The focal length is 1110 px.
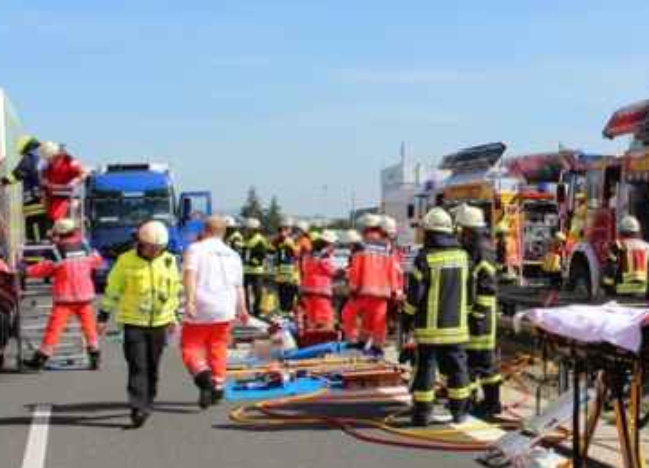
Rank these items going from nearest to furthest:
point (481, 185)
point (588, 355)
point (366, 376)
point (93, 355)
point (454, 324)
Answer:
point (588, 355) → point (454, 324) → point (366, 376) → point (93, 355) → point (481, 185)

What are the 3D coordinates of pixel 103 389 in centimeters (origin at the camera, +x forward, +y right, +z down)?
(1154, -225, 160)

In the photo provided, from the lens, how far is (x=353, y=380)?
432 inches

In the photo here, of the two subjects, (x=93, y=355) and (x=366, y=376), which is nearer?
(x=366, y=376)

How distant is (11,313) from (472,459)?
7930 mm

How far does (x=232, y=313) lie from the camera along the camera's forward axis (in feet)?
33.1

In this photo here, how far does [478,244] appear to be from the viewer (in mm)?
9350

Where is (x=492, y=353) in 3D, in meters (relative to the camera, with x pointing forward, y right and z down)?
(9.41, 1.43, 1.02)

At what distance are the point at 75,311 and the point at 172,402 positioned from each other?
2.69m

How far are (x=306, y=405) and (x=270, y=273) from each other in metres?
16.5

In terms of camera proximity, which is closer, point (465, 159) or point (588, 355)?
point (588, 355)

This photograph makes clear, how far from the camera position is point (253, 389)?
11023mm

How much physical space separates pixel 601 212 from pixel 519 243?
5.86m

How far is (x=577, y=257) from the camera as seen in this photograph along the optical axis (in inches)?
765

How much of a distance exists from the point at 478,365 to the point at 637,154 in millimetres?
10299

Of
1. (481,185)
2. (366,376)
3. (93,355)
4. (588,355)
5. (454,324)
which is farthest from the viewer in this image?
(481,185)

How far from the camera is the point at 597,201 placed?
64.8 feet

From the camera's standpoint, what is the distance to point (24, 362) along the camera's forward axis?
45.1ft

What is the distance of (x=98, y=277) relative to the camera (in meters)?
29.2

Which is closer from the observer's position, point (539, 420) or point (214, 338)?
point (539, 420)

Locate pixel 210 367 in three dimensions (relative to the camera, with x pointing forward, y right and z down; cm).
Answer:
(1014, -103, 121)

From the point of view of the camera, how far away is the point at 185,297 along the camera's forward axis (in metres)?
10.0

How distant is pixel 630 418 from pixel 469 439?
256 cm
